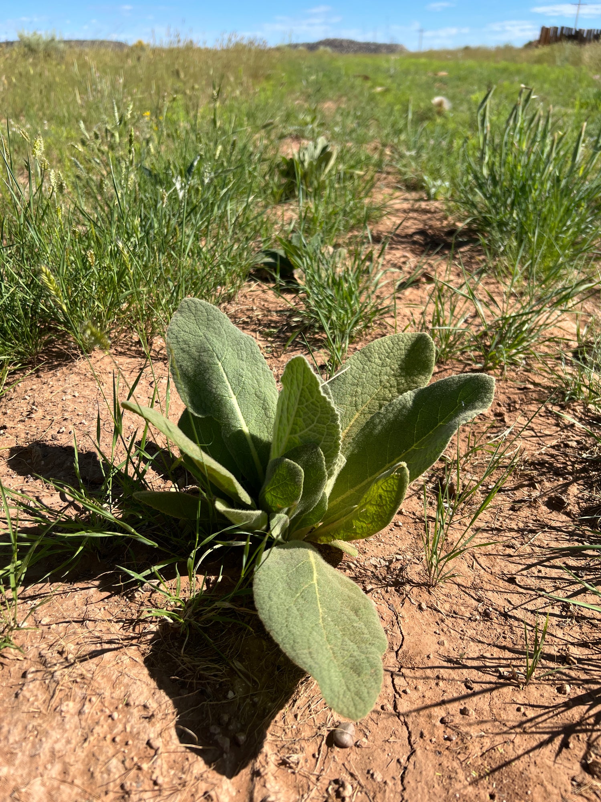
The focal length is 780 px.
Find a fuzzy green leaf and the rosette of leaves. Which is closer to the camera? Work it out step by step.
Fuzzy green leaf: pixel (322, 625), depth: about 63.9 cm
Rosette of leaves: pixel (309, 474), depth: about 71.1 cm
Depths: 63.9 < 71.1
Closer to the camera: fuzzy green leaf
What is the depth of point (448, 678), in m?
0.686
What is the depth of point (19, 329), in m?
1.003
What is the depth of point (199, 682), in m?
0.671
